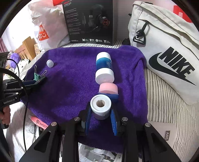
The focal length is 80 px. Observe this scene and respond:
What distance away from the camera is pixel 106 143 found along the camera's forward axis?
0.090m

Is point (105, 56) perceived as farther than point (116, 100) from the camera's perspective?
Yes

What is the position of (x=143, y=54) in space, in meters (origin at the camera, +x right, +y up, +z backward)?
(0.107, 0.078, -0.162)

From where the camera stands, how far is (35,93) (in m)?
0.153

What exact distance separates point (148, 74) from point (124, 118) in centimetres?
15.6

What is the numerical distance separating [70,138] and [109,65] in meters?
0.135

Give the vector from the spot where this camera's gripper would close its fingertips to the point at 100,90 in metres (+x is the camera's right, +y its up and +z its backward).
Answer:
(-0.002, 0.027, -0.003)

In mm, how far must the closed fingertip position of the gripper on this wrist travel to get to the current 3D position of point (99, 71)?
62

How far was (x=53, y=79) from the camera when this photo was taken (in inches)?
6.95

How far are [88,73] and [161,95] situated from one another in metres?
0.184

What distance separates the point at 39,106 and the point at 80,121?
0.441 ft

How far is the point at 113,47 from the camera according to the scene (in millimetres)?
269

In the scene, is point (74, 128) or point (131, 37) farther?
point (131, 37)

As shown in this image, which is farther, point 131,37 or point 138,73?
point 131,37

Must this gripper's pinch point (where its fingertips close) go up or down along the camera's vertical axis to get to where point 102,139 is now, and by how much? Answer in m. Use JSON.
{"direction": "down", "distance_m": 0.047}

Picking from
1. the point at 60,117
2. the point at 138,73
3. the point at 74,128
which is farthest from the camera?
the point at 138,73

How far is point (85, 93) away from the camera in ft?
0.487

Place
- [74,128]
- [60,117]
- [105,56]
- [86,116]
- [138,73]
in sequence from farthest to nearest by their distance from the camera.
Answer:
[105,56], [138,73], [60,117], [86,116], [74,128]

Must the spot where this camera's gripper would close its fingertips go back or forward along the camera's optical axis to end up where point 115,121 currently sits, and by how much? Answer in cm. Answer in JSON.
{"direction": "back", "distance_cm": 5.2}

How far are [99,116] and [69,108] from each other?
6.2 cm

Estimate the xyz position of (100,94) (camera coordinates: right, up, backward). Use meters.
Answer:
(-0.002, -0.016, -0.128)

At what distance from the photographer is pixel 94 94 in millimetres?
146

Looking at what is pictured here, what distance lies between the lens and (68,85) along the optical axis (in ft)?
0.533

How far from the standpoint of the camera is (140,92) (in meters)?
0.114

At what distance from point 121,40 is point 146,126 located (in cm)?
35.5

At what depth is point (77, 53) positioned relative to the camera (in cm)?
21.3

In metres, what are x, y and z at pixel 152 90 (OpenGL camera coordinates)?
(0.117, -0.013, -0.149)
